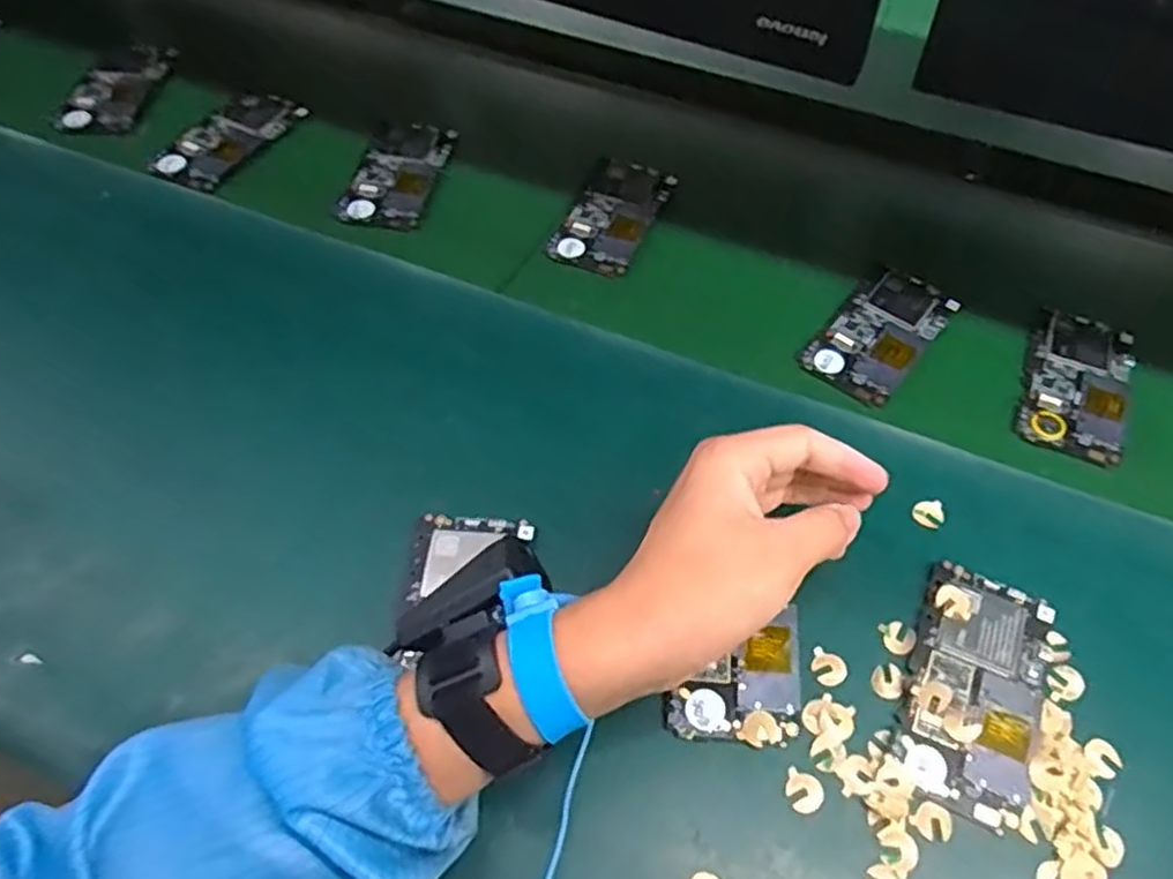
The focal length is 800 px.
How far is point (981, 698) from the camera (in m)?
0.405
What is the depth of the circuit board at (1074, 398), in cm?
53.8
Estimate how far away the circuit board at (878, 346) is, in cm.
55.4
